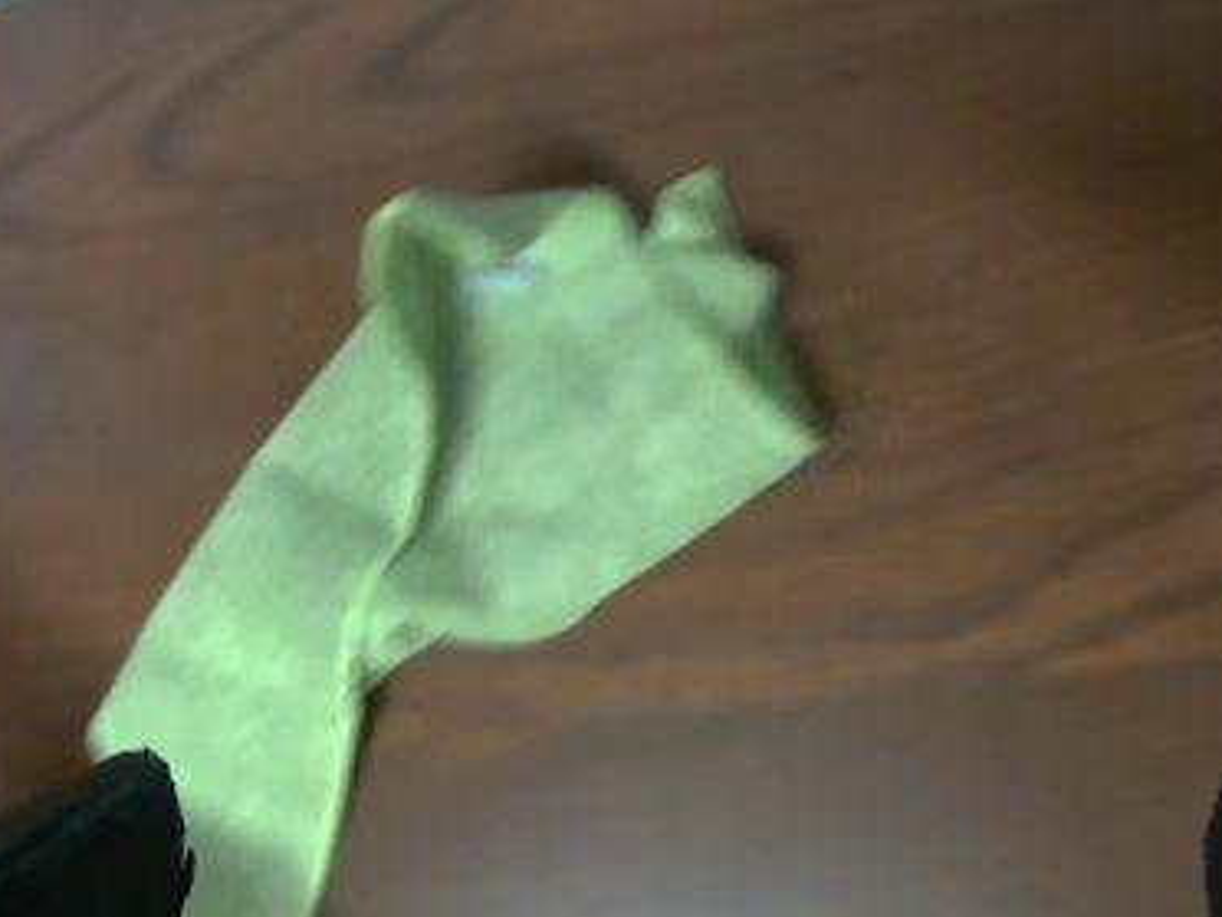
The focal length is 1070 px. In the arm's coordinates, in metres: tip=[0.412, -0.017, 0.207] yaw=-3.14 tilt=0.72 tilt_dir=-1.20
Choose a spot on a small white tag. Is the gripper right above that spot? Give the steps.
Small white tag: pixel (504, 277)
Where the gripper would land: (917, 753)
Offset right in the image: about -0.120 m
Offset up in the image: about 0.143 m
Image right, in the arm's axes = (cos(yaw), sin(yaw)) = (cos(-3.14), sin(-3.14)) = (-1.000, -0.002)
Image up, in the arm's axes = (-sin(yaw), cos(yaw)) = (0.002, -1.000)
Move = offset right * image right + offset up * image up = -0.120 * (-1.000, -0.002) + 0.143 * (0.002, -1.000) = (0.120, -0.143) m
Goal = tip + move = (0.412, -0.017) + (0.120, -0.143) = (0.532, -0.160) m
Length of the move = sqrt(0.120^2 + (-0.143)^2) = 0.187 m
Lined up (within 0.02 m)? 0.187 >= 0.02, so no
